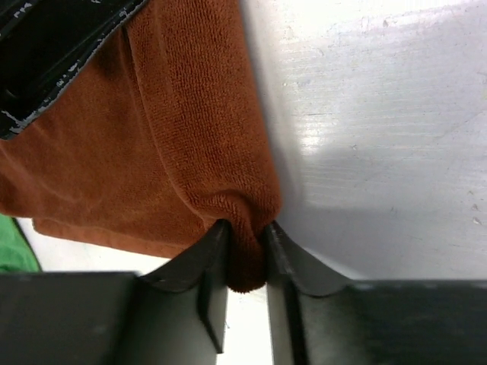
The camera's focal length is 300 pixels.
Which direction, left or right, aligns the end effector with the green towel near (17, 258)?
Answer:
left
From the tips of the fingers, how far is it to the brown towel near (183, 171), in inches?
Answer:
1.6 inches
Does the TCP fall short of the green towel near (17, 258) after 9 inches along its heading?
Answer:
nope
